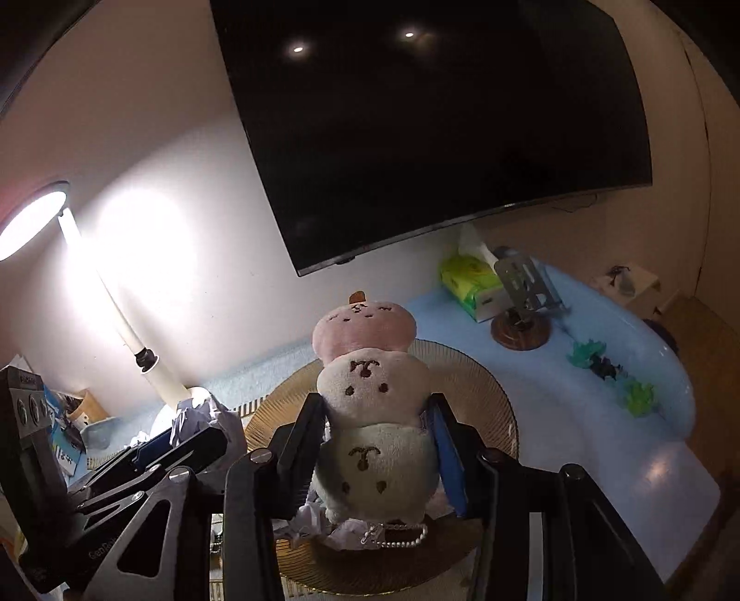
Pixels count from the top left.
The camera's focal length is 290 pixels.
[request] How much farther off is pixel (279, 243) than pixel (592, 398)? A rough figure will do. Write numbers in words.
[reply] fifteen centimetres
[request] I'm trying to figure out if pixel (303, 141) or pixel (398, 496) is closer to the camera. Which?
[reply] pixel (398, 496)
[request] So how much further back is pixel (234, 248) than pixel (422, 169), then? A rough figure will do. Write numbers in words.
[reply] eight centimetres
[request] What's the depth to pixel (453, 221)? A rough figure will do. Write numbers in words.
[reply] thirty-five centimetres
